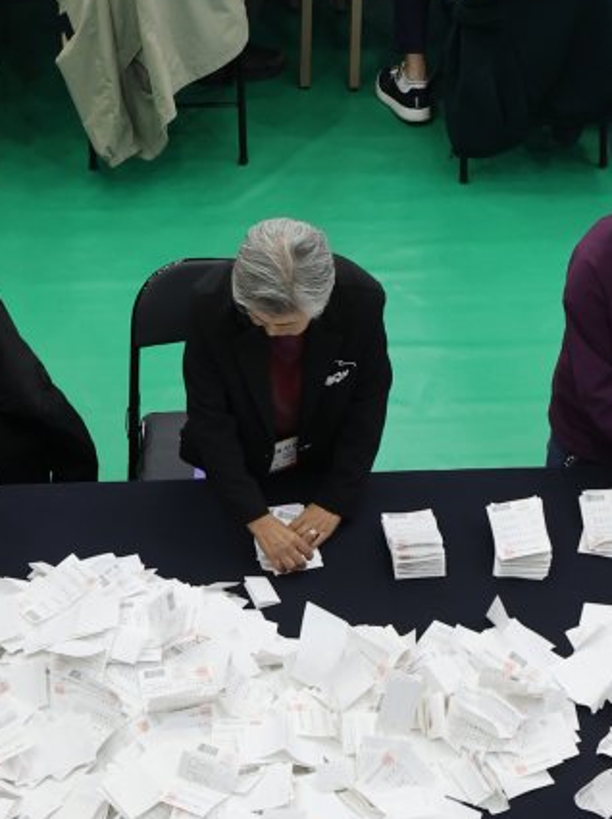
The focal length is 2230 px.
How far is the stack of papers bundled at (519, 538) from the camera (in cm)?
382.6
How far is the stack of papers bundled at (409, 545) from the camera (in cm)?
378.7
